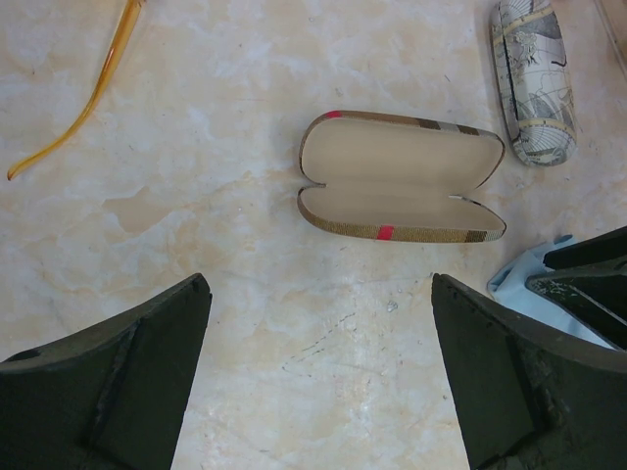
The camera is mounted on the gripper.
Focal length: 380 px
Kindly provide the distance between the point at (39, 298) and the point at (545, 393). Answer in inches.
10.8 inches.

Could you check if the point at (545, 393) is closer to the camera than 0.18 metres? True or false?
True.

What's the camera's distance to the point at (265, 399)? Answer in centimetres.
27.3 centimetres.

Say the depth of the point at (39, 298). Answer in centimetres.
23.8 centimetres.

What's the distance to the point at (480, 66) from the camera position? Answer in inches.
13.8 inches.

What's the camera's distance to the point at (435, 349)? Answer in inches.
12.4 inches.

